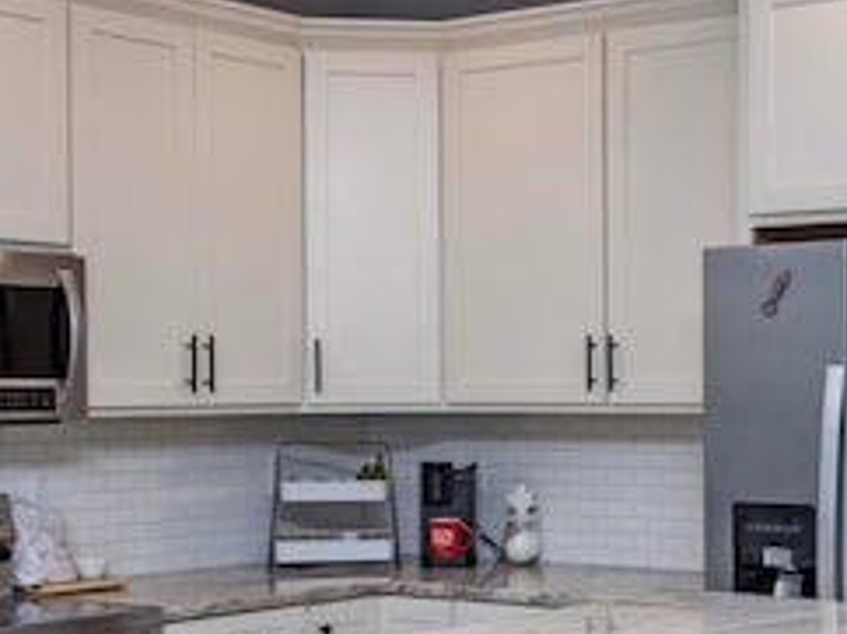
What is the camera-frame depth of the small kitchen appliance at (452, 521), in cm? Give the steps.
Edges: (449, 460), (449, 569)
Real span across the line of sight: about 30.9 cm
Span in pixels = 569 - 460 = 109 px
Focal length: about 1850 px
Depth = focal length * real span / span in pixels = 1850 * 30.9 / 109 = 524.4 cm
